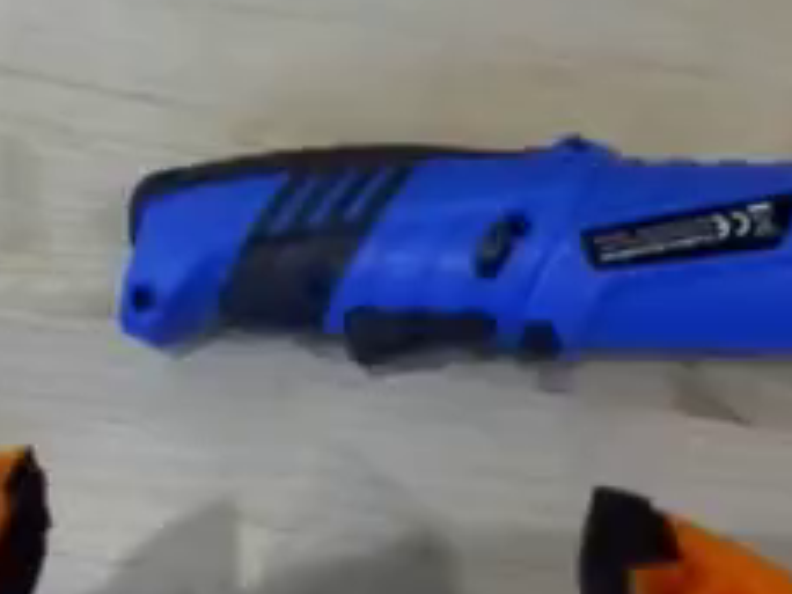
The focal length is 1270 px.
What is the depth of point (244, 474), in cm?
32.3
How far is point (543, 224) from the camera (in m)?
0.286
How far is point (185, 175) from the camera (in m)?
0.305
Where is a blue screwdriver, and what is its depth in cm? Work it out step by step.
Pixel: (557, 248)
Edge pixels: (592, 143), (596, 351)
Size in the image = √((596 − 592)² + (351 − 143)²) = 208 px
Physical size ≈ 4.9 cm
Distance = focal length × physical size ÷ size in the image = 1270 × 4.9 ÷ 208 = 29.9 cm
